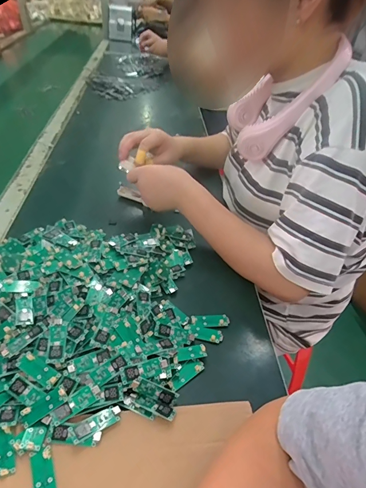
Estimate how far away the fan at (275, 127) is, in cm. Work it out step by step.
Opposite edges: (345, 37), (238, 152)
Real span ≈ 25.5 cm
Apparent span = √((345 - 238)² + (152 - 37)²) = 157 px
Focal length ≈ 340 px
Distance from the camera = focal length · real span / apparent span = 340 · 25.5 / 157 = 55.2 cm
